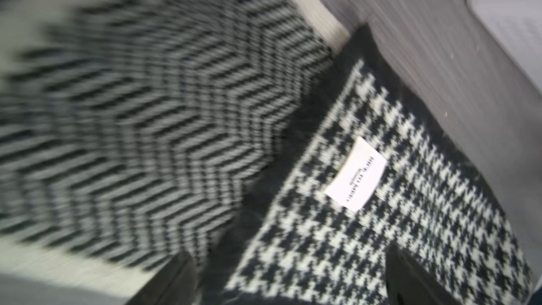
Question: Along the gripper's pointing direction, would the white label lie beyond a 8 inches advance? Write 1 for yes and 0 for no.
Answer: 0

Question: How far left or right should I steer the arm to line up with the white label, in inches? Number only. Positive means right.
Answer: +2.2

